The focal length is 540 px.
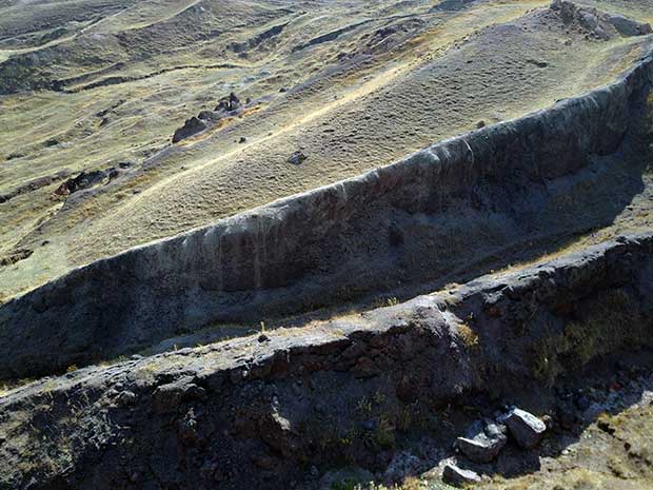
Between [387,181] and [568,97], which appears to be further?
[568,97]

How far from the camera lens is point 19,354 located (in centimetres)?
1925

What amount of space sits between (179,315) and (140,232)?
16.2ft

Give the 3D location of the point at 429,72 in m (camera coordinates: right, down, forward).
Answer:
(5.77, -9.71, 30.11)

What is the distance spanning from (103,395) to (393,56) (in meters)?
30.3

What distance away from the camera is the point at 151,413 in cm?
1495

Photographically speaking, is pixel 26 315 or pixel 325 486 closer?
pixel 325 486

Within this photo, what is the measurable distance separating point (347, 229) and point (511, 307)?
6.82m

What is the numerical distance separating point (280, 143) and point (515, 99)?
12.1m

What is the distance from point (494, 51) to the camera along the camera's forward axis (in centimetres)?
3131

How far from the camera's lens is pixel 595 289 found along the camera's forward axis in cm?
1939

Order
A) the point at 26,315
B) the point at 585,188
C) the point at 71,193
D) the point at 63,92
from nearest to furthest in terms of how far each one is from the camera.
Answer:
the point at 26,315 < the point at 585,188 < the point at 71,193 < the point at 63,92

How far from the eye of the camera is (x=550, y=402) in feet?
55.7

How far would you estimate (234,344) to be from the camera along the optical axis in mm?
17031

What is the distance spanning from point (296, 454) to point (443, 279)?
919cm

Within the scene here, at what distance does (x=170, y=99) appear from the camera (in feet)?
182

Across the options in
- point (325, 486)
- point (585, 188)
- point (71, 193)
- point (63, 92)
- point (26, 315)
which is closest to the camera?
point (325, 486)

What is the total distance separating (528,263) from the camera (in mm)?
20750

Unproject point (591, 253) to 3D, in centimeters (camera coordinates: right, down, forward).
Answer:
(966, 31, 1955)

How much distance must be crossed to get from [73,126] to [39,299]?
38197 mm

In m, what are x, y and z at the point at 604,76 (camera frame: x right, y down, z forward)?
(14.44, -8.77, 27.89)

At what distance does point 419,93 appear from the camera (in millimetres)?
28453

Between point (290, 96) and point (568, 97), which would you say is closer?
point (568, 97)
